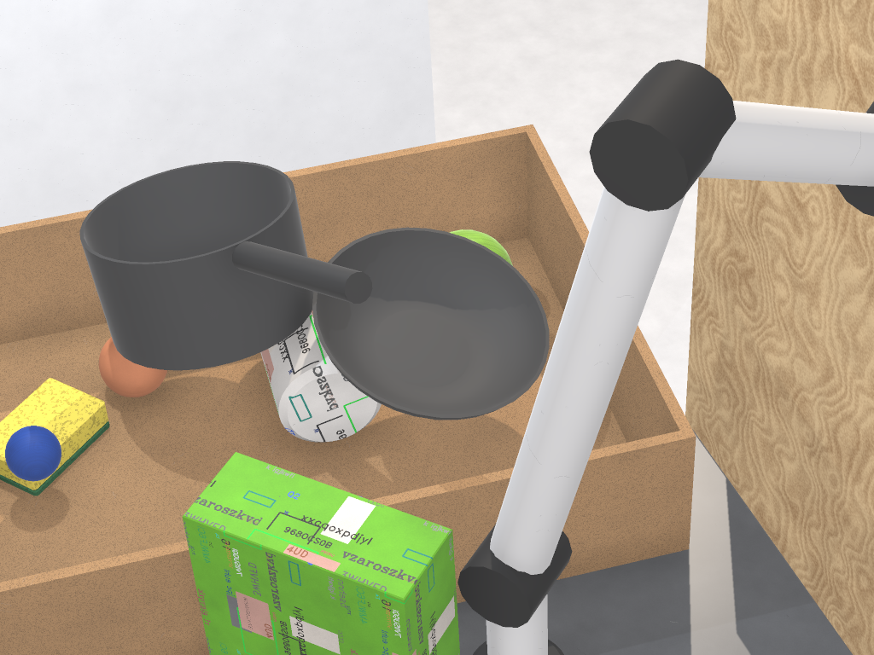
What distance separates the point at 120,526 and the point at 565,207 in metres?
0.44

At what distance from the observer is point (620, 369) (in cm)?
108.4

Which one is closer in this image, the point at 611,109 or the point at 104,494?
the point at 104,494

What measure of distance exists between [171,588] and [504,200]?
52.8cm

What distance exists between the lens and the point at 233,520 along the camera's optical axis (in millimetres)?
1206

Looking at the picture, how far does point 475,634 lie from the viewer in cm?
138.8

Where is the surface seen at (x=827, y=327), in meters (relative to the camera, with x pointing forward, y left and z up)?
(1.699, -0.347, 0.000)

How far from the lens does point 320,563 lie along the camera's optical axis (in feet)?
3.86

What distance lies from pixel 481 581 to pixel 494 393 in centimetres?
28.7

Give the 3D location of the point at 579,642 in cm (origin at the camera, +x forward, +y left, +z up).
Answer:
(137.8, -10.3, -22.7)

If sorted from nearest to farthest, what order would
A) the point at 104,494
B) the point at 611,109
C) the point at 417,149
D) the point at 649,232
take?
the point at 649,232, the point at 104,494, the point at 417,149, the point at 611,109

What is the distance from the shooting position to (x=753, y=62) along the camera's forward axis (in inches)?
66.62

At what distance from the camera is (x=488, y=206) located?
168.7 cm

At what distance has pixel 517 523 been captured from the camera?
3.889 ft

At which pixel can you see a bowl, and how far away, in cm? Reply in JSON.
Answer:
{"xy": [434, 325], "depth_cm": 153.8}

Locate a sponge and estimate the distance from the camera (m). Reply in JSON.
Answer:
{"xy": [60, 417], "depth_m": 1.532}

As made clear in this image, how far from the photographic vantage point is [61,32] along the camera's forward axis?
1.81 metres

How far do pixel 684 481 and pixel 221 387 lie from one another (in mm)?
418

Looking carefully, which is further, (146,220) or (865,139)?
(146,220)
